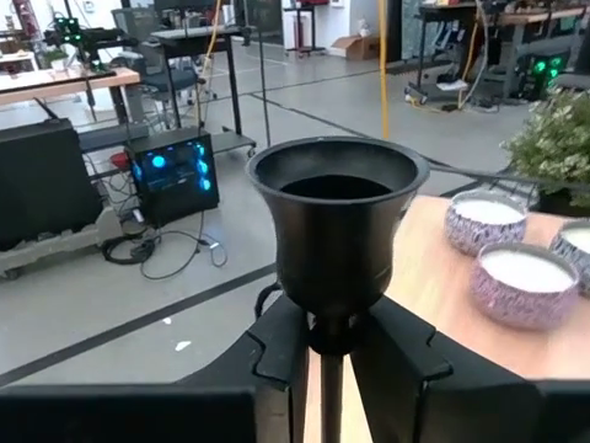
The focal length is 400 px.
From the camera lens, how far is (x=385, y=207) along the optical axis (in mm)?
72

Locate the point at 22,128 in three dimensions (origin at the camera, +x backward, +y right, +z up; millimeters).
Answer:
(-2004, -1403, 478)

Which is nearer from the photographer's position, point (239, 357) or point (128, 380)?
point (239, 357)

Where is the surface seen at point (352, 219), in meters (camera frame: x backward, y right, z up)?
(-0.071, 0.010, 0.000)

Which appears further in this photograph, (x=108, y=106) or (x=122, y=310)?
(x=108, y=106)

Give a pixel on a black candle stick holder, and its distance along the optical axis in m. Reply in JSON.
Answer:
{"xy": [338, 209], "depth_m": 0.070}

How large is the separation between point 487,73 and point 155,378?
182.19 inches

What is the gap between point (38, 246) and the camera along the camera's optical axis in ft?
6.813

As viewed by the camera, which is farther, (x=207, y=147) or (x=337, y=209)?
(x=207, y=147)

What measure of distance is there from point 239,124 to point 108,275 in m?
1.845

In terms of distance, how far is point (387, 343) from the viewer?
72 mm

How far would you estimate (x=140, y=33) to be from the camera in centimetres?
309.2

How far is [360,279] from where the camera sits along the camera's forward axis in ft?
0.260

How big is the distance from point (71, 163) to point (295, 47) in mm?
4834

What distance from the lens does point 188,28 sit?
291.2 centimetres

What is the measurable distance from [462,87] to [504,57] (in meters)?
0.640

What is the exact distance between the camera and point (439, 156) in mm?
3108

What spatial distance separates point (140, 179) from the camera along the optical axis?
2.355 metres
